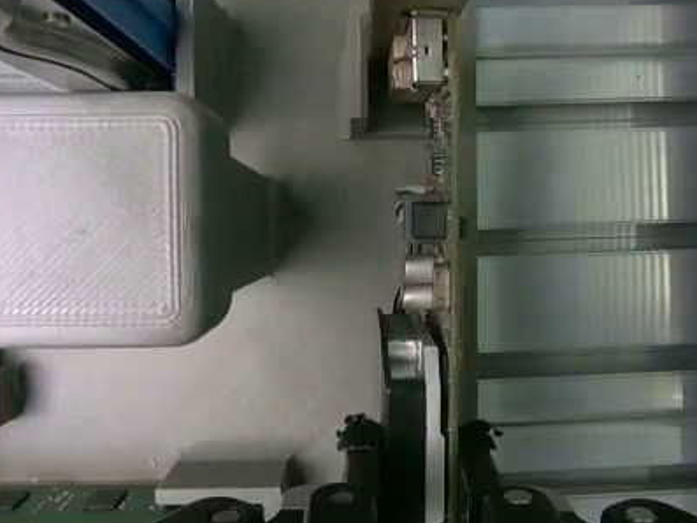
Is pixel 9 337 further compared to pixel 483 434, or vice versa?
pixel 483 434

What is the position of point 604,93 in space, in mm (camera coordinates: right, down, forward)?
(82, -54, 216)

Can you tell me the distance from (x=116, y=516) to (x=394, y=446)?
101 millimetres

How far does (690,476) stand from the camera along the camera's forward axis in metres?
0.222

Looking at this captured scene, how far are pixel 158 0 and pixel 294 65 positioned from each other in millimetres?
57

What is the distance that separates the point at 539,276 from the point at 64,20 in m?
0.156

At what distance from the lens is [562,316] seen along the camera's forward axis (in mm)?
222

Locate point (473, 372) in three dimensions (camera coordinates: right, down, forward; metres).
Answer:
(0.040, 0.035, 0.220)

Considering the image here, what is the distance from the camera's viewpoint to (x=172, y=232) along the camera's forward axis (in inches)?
3.00

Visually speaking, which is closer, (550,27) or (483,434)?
(483,434)

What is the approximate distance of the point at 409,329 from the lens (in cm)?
15.2

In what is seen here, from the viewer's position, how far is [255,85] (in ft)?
0.707

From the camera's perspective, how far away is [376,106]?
19.9 centimetres

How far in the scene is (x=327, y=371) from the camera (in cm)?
22.0

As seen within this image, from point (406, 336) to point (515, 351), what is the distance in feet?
0.281

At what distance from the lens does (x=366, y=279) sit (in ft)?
0.716
